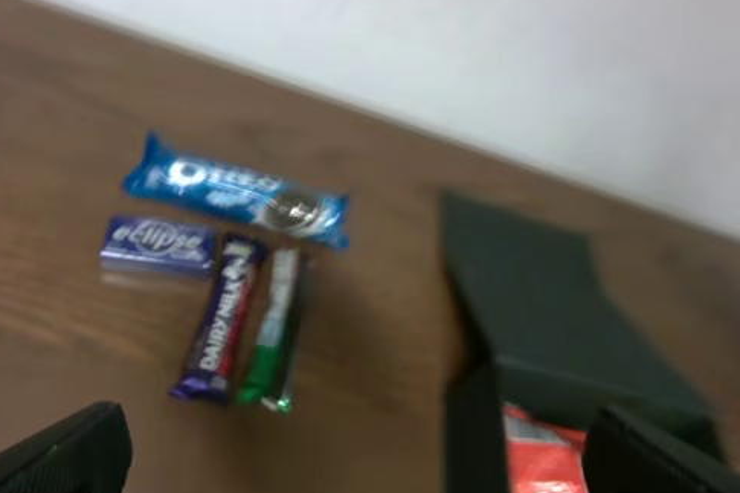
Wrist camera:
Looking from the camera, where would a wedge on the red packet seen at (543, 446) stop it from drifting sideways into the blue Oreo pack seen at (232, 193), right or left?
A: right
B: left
B
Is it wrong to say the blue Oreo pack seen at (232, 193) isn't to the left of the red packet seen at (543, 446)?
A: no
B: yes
B
